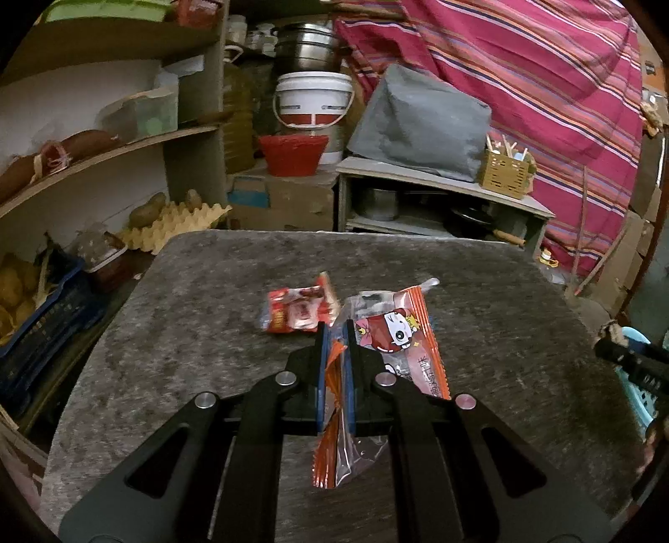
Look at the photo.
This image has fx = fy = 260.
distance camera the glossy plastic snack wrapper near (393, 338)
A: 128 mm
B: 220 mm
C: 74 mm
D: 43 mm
A
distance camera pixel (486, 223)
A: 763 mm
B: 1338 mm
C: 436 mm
A
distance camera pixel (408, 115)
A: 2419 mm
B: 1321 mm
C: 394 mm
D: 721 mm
D
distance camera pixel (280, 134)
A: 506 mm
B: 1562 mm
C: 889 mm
C
